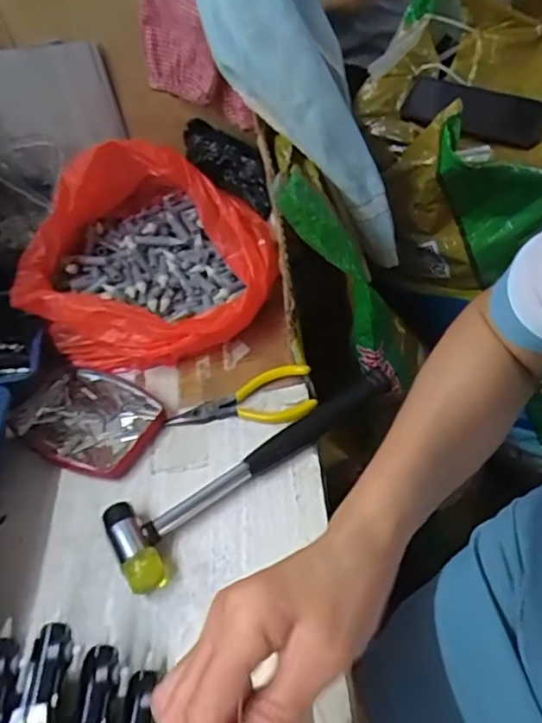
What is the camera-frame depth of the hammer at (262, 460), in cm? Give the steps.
Opposite edges: (105, 532), (389, 386)
Physical size across the line of sight ~ 24.0 cm
Size in the image = sqrt((389 - 105)**2 + (532 - 386)**2) = 319 px
Focal length ~ 570 px
Distance = focal length * physical size / size in the image = 570 * 24.0 / 319 = 42.9 cm
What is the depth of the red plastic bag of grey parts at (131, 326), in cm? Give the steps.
Opposite edges: (61, 173), (253, 320)
Physical size across the line of sight ~ 23.0 cm
Size in the image = sqrt((253 - 61)**2 + (320 - 173)**2) = 242 px
Distance = focal length * physical size / size in the image = 570 * 23.0 / 242 = 54.2 cm
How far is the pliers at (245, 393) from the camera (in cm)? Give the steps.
Opposite edges: (166, 424), (309, 369)
Physical size across the line of sight ~ 12.7 cm
Size in the image = sqrt((309 - 166)**2 + (424 - 369)**2) = 153 px
Distance = focal length * physical size / size in the image = 570 * 12.7 / 153 = 47.3 cm
